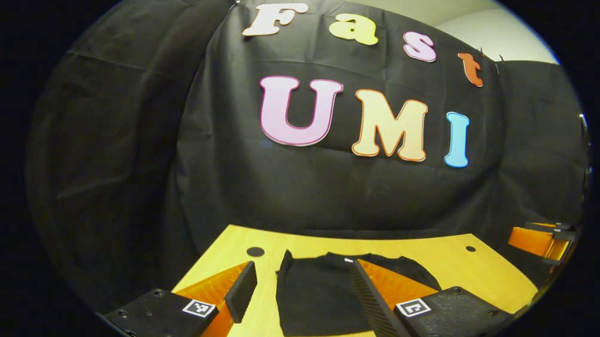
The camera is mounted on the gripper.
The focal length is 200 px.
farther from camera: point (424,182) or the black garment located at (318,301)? Point (424,182).
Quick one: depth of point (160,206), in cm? ~57.0 cm.
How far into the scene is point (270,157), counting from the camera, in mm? ~702 mm.
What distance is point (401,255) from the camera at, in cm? ~47.6 cm.
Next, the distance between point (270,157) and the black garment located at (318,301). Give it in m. ~0.560 m.
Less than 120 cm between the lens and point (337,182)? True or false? True.
